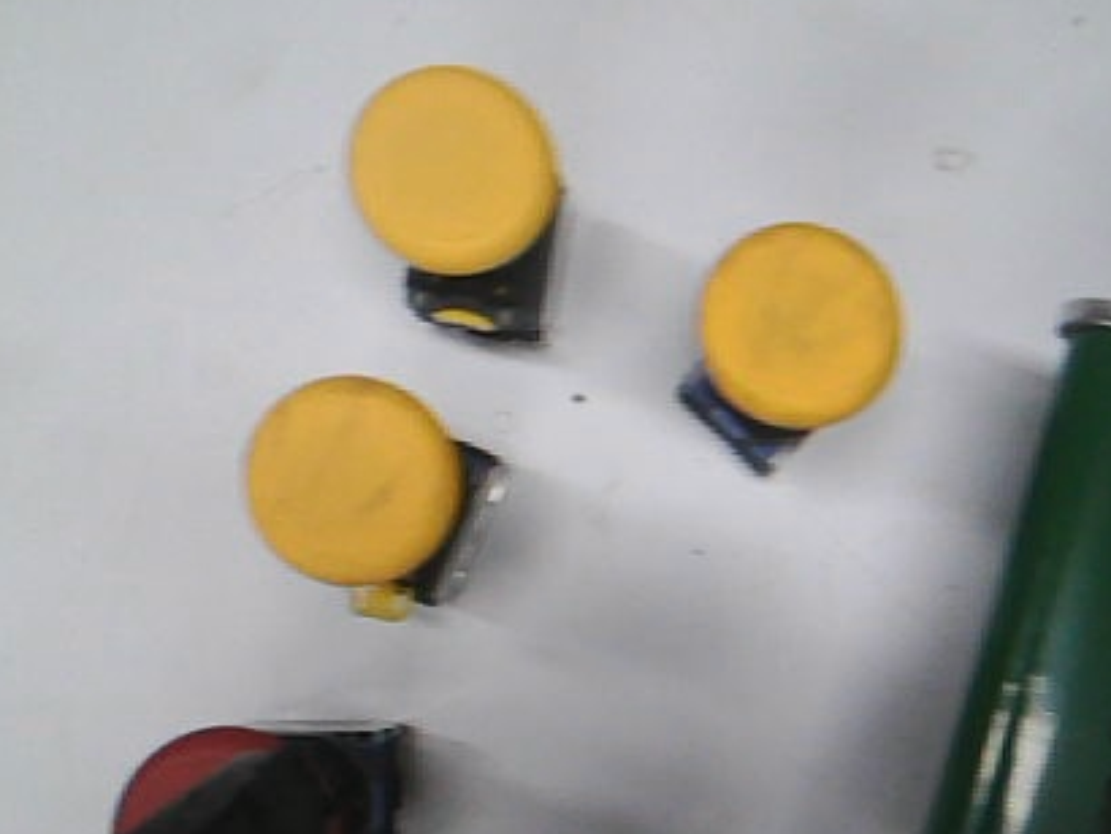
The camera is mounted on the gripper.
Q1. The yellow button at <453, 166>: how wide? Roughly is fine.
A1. 0.04 m

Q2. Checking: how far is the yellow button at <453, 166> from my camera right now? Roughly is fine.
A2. 0.24 m

